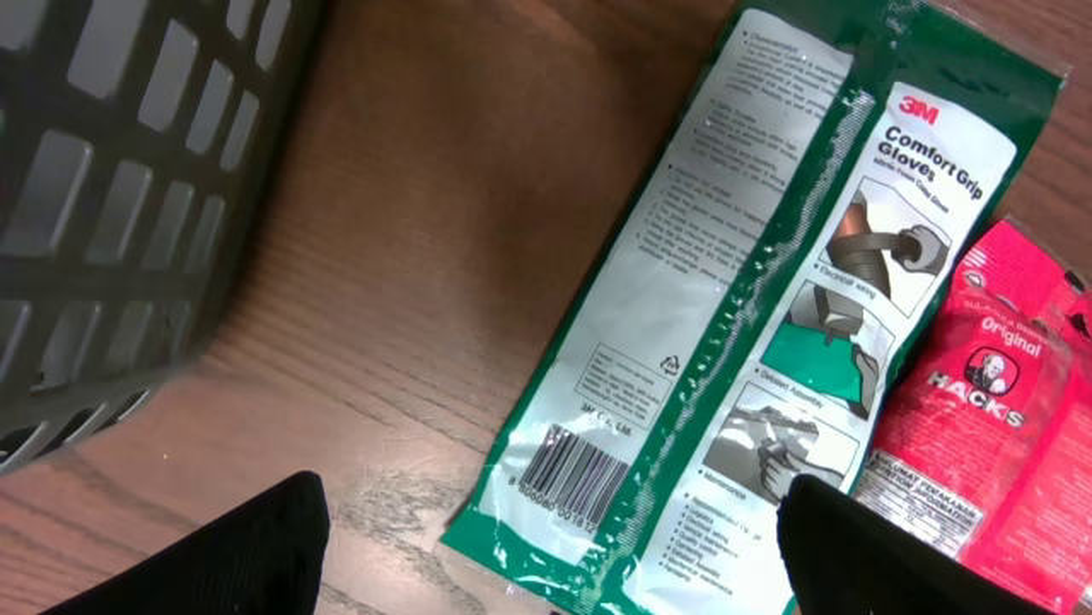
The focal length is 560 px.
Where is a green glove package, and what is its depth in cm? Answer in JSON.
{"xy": [862, 120], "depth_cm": 22.2}
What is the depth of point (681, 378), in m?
0.223
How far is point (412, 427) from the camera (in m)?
0.233
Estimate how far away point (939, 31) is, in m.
0.231
